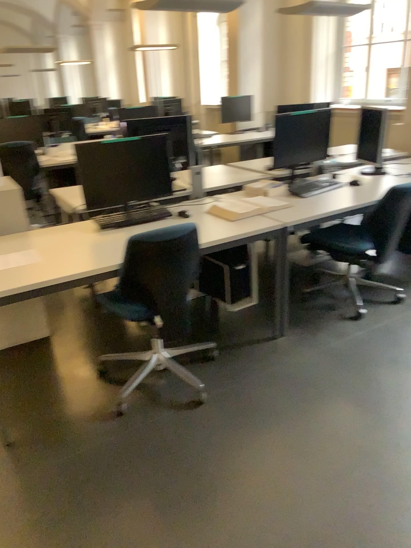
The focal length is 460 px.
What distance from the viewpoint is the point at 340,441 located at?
1969 mm

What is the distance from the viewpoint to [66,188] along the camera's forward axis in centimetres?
278

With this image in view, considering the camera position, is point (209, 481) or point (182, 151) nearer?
point (209, 481)

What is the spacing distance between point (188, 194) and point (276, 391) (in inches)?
59.5

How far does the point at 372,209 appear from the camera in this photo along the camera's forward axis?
2732 millimetres

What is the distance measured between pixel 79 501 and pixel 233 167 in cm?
297

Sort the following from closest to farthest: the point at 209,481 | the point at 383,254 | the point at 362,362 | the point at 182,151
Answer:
the point at 209,481 → the point at 362,362 → the point at 383,254 → the point at 182,151

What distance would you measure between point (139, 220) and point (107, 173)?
33 cm

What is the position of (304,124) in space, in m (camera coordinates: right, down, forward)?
(0.67, -0.98, 3.10)

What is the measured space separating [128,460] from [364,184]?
93.2 inches

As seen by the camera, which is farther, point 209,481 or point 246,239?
point 246,239

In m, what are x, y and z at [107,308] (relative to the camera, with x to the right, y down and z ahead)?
(-0.47, 0.20, 2.21)

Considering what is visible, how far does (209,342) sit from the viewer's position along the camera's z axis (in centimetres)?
254

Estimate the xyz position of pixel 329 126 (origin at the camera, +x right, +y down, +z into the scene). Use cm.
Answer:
(89, -100, 324)

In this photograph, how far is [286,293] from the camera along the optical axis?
3229mm

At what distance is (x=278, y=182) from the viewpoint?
356 cm

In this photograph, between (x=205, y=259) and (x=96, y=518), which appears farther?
(x=205, y=259)

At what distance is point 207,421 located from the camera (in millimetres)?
2115

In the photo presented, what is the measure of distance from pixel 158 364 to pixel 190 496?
0.78 metres

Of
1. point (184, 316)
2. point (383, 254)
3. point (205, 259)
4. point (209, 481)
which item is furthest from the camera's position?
point (383, 254)

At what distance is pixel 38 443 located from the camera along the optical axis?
6.66 ft

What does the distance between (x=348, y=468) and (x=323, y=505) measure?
22 cm

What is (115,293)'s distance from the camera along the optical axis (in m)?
2.14
